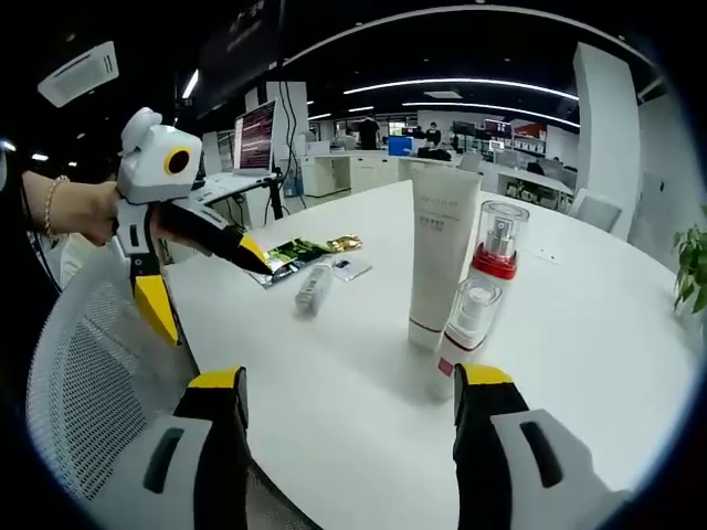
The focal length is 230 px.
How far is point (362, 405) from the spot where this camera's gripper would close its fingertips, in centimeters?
10.0

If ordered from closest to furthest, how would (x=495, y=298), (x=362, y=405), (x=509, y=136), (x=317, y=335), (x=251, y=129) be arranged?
(x=495, y=298), (x=362, y=405), (x=317, y=335), (x=251, y=129), (x=509, y=136)

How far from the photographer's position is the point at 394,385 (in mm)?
209

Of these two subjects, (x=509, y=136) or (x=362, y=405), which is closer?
(x=362, y=405)

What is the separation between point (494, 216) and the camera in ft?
0.478

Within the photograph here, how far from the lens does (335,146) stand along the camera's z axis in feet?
12.815

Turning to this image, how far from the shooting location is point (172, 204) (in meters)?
0.170

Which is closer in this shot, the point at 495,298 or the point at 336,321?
the point at 495,298

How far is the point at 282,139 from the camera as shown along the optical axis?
12.717 feet

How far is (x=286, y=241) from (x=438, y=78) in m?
5.211

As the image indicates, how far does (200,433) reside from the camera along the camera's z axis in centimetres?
5.0

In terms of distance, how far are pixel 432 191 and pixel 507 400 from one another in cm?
15.9

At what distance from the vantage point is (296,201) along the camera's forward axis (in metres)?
3.709

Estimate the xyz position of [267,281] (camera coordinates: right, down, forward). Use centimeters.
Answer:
(-14.2, 2.6, 38.8)

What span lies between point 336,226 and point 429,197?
1.395ft

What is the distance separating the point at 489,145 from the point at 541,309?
5.288 meters

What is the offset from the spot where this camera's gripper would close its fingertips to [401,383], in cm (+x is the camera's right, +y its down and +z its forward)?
(4.0, 6.3, 8.2)

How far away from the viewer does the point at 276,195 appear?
84.9cm

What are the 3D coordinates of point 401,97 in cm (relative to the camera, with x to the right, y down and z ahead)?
(127.8, -419.5, 460.9)

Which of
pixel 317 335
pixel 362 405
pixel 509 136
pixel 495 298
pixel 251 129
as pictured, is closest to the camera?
pixel 495 298

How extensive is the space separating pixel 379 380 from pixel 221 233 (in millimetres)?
219

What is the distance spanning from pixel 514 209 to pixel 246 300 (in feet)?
1.203

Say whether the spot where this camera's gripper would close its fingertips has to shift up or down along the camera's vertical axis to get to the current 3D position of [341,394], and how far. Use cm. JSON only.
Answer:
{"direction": "down", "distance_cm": 7.1}

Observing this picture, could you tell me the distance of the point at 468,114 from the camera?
4.376 m

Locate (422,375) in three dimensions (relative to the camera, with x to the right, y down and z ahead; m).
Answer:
(0.075, 0.114, 0.215)

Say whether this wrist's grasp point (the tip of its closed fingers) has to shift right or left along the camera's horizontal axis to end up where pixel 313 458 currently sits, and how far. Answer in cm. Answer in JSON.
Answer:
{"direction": "left", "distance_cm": 4.2}

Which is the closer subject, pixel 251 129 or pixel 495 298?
pixel 495 298
